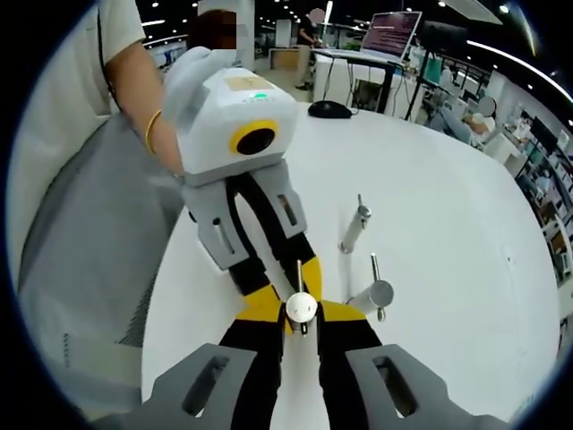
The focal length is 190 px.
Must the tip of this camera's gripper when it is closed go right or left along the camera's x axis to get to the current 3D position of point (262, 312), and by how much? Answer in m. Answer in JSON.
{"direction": "left", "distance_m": 0.022}

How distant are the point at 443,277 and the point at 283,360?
214 millimetres

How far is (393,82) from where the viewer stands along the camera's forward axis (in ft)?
4.553

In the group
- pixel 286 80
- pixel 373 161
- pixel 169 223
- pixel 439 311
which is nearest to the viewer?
pixel 439 311

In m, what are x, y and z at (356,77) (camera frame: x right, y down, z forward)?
(0.618, -1.428, 1.464)

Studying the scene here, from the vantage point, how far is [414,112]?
1.553 meters

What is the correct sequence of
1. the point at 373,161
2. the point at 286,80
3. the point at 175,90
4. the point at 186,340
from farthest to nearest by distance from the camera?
the point at 286,80 > the point at 373,161 > the point at 186,340 > the point at 175,90

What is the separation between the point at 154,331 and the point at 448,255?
14.99 inches

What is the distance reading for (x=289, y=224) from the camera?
14.4 cm

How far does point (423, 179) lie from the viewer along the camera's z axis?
0.966 ft

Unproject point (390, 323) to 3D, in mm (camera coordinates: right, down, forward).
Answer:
(97, 108, 154)

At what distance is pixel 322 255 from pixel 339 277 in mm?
30

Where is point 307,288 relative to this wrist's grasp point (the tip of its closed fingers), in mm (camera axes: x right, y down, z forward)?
(5, -8, 13)

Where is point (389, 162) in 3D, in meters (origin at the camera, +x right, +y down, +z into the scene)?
(0.177, -0.104, 0.315)

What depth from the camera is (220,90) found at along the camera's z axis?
7.2 cm

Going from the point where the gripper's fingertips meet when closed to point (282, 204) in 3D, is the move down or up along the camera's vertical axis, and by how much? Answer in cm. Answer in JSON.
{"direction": "up", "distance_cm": 7.2}

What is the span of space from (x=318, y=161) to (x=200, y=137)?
0.241 meters

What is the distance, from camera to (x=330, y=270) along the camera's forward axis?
190 mm

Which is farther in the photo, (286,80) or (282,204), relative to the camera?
(286,80)

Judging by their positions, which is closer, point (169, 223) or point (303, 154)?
point (169, 223)

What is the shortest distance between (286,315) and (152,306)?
16.3 cm

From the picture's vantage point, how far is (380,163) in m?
0.310

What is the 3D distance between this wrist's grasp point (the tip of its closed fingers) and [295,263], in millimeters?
31

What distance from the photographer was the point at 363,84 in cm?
177.7

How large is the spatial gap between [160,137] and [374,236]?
25.4 centimetres

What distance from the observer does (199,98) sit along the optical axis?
73 mm

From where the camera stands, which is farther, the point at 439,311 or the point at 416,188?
the point at 416,188
